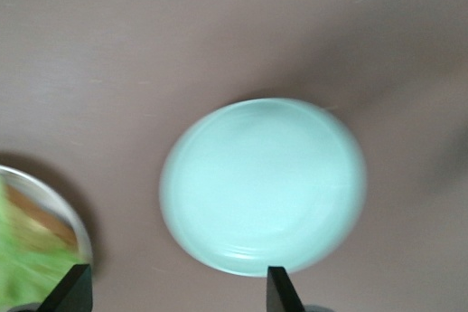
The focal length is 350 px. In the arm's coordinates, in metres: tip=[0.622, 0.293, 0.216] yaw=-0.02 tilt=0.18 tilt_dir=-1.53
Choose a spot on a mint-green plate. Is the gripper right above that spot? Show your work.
Mint-green plate: at (262, 189)
Where the gripper would land: (190, 149)
Gap right in the picture ≈ 0.078 m
Gap up in the picture ≈ -0.049 m
Picture right, in the arm's axes = (cos(yaw), sin(yaw)) = (cos(-0.02), sin(-0.02)) = (1.000, -0.020)
Picture up, in the arm's axes = (-sin(yaw), cos(yaw)) = (0.020, 1.000)
Move = gap right · picture right + gap up · picture up = 0.078 · (1.000, -0.020) + (-0.049) · (0.020, 1.000) = (0.077, -0.051) m
Target = tip + move = (0.622, 0.293) + (0.077, -0.051) = (0.699, 0.242) m
Distance to move = √(0.077² + (-0.051)²) = 0.092 m
Lined up (within 0.02 m)? 0.092 ≥ 0.02, so no
